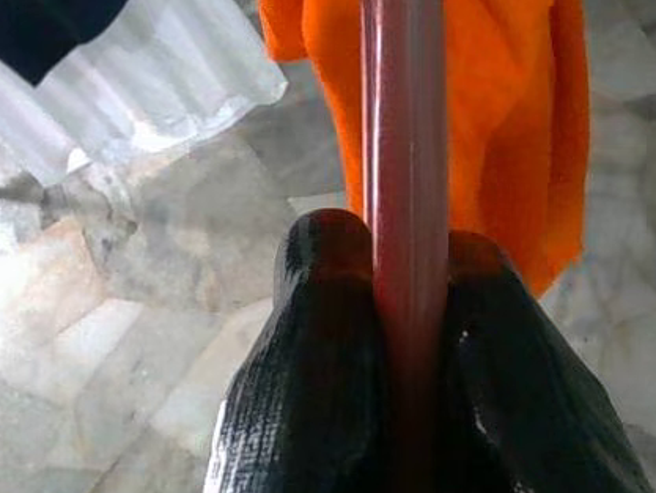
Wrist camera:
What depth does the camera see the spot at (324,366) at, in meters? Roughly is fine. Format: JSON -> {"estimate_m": 0.06}
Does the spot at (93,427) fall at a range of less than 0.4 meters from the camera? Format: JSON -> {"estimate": false}
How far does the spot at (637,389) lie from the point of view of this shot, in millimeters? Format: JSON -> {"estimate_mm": 709}
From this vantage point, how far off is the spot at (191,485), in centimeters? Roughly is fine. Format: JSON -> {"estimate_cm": 80}
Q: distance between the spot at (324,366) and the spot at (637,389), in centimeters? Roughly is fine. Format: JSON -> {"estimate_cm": 75}
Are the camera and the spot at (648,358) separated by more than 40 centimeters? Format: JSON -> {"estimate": true}
